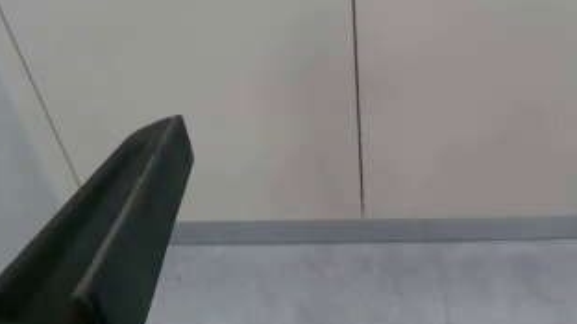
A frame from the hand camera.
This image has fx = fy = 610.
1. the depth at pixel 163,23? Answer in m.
0.721 m
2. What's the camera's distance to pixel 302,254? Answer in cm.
101.8 cm
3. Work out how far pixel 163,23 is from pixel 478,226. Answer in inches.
23.1 in
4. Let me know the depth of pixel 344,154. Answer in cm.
83.1 cm
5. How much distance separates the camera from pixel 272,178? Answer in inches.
34.4 in
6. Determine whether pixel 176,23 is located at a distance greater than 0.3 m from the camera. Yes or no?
yes
